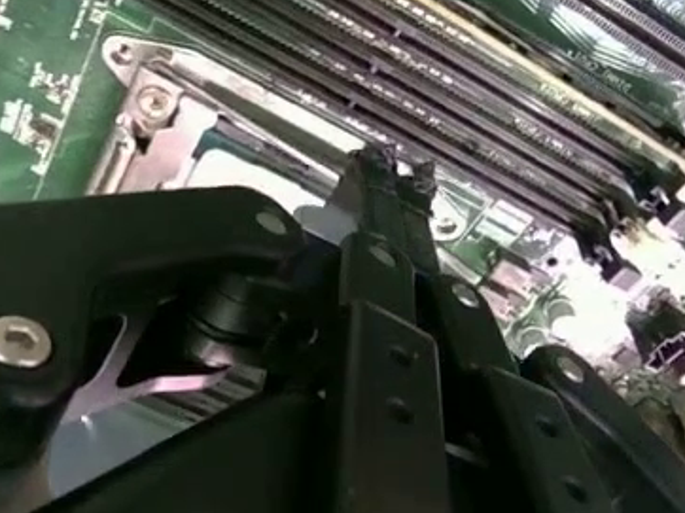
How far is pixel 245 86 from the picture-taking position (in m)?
0.180

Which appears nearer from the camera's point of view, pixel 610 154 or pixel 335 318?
pixel 335 318

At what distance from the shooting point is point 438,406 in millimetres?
86

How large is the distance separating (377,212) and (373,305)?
0.039 m

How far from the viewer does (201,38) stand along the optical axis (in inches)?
6.92

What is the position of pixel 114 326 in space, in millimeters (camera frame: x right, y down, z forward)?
(-29, 9, 95)

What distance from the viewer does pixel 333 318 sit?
0.326 feet

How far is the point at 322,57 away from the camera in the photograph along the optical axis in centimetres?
17.6

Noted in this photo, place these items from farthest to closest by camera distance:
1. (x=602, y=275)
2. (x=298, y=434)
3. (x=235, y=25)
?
(x=602, y=275) > (x=235, y=25) > (x=298, y=434)

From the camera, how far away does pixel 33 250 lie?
83 mm

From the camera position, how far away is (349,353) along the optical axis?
0.289 ft

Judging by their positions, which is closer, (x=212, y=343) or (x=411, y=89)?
(x=212, y=343)

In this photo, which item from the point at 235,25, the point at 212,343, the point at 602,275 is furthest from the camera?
the point at 602,275

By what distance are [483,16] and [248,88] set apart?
0.057m

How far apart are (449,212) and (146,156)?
80mm

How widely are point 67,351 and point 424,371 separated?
1.63 inches

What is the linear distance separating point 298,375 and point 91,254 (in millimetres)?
32

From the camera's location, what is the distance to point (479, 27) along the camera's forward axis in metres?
0.170

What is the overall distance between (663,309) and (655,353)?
13 mm

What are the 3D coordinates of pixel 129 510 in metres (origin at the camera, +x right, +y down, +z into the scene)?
(-0.018, 0.022, 0.064)

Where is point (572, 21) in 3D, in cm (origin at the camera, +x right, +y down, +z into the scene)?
(5.2, -5.3, 16.9)

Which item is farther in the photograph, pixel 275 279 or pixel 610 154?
pixel 610 154

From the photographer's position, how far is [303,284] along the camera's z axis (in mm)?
111
